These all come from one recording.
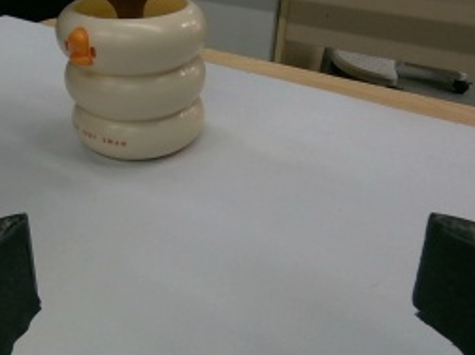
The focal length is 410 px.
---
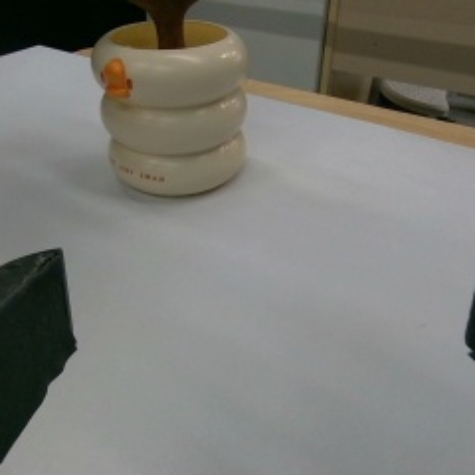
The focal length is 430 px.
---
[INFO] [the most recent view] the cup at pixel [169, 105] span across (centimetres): 9.6
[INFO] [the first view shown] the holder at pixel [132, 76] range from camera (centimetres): 26.1
